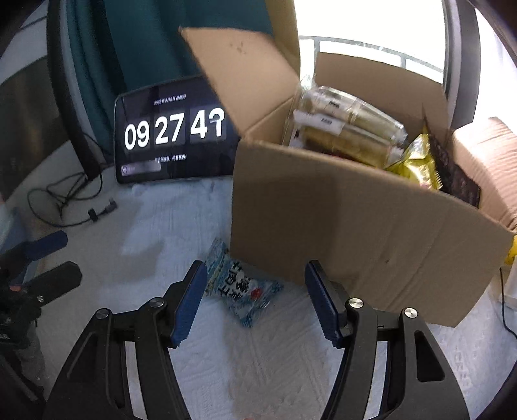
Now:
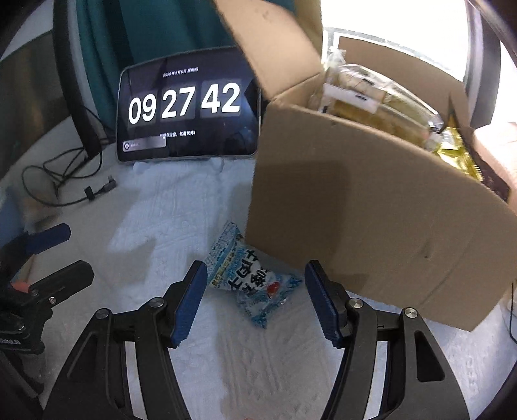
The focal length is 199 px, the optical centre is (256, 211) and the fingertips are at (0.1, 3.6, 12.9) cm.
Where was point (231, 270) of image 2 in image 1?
[220, 279]
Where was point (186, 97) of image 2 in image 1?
[176, 124]
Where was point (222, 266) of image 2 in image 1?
[213, 276]
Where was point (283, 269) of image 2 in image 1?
[263, 276]
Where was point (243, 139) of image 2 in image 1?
[230, 160]
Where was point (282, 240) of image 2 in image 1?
[261, 252]
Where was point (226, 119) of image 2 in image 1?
[213, 143]
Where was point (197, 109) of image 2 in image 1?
[187, 135]
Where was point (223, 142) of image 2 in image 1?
[211, 165]
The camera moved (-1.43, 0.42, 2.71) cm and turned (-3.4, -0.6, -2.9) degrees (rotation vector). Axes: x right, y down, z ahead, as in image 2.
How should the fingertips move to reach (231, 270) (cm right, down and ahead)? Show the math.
Same point in image 1: (220, 279)
Lens distortion: too large to triangulate
Estimated depth ≈ 15.2 cm
Right of the camera = (x - centre x) × depth / focal length = (231 - 256) × 15.2 / 199 = -1.9 cm
Down from the camera = (y - centre y) × depth / focal length = (270 - 211) × 15.2 / 199 = 4.5 cm
From the fingertips = (right, down, depth) - fingertips = (-1.9, 4.5, 15.2) - (0.1, 3.6, 12.9) = (-2.0, 0.9, 2.3) cm
Between the fingers? no
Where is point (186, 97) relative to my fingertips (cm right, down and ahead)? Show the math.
Same point in image 1: (176, 124)
Lens distortion: too large to triangulate
Estimated depth ≈ 24.2 cm
Right of the camera ≈ -10.1 cm
Down from the camera ≈ -16.7 cm
From the fingertips = (right, down, depth) - fingertips = (-10.1, -16.7, 24.2) - (0.1, 3.6, 12.9) = (-10.2, -20.3, 11.3) cm
Between the fingers? no
